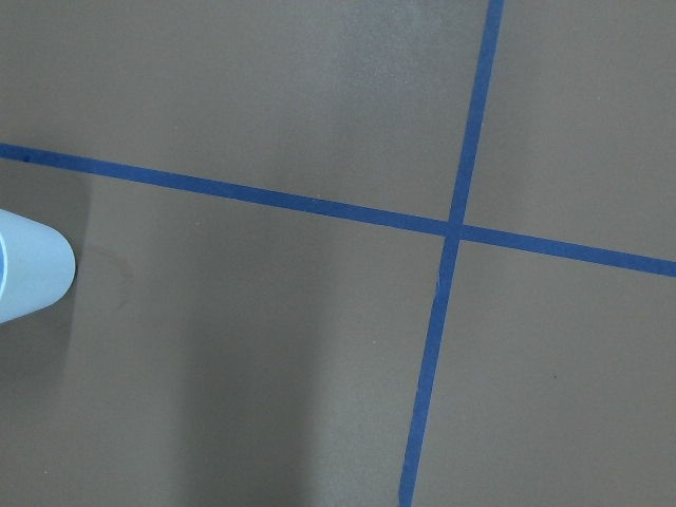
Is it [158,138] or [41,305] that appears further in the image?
[158,138]

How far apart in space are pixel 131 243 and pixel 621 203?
13.00 inches

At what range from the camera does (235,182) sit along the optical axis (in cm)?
33.0

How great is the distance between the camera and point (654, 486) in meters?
0.324

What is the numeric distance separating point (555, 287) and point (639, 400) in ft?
0.309

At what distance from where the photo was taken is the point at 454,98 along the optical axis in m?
0.326

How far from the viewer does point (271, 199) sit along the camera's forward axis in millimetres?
329

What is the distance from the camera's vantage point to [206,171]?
0.330 m

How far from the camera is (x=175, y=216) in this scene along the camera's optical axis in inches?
13.02

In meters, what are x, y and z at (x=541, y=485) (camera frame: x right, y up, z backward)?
(0.136, -0.157, -0.326)

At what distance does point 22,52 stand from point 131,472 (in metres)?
0.298

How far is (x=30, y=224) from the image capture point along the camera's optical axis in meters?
0.293

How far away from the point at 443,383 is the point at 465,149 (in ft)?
0.517

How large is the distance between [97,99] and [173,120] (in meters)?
0.055

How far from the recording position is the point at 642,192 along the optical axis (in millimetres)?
323

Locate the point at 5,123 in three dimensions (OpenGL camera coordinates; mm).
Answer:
(-228, 89, -333)

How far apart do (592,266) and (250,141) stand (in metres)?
0.243

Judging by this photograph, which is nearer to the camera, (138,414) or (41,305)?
(41,305)

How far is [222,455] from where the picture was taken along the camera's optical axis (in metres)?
0.330

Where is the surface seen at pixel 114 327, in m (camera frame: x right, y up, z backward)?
(-0.152, -0.052, -0.332)
